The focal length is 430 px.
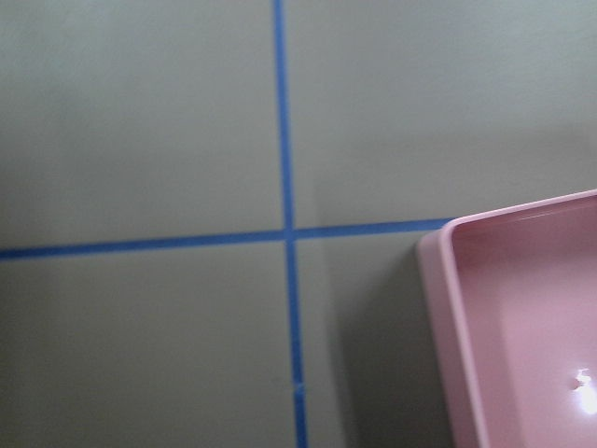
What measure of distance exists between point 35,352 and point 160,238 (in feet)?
0.496

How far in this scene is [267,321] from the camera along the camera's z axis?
0.391 meters

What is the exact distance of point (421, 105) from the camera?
0.404 meters

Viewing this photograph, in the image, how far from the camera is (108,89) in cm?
40.5

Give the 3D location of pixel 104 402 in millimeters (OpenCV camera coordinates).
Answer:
(-174, 157, 387)

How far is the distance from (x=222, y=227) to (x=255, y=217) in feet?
0.102

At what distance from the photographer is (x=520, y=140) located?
0.401m

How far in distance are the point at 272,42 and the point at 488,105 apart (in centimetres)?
21.0

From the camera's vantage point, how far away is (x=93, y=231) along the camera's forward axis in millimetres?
396

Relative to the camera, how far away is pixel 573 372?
38.4 cm

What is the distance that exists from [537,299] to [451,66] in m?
0.227

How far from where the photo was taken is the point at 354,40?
0.408 meters

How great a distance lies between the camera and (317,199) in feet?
1.306

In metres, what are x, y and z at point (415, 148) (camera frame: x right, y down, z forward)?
(0.108, -0.072, 0.401)

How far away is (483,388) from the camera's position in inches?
15.08

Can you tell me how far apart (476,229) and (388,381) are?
0.519 ft

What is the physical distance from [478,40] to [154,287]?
0.378 meters

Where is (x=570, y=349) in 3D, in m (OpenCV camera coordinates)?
(0.242, 0.110, 0.386)
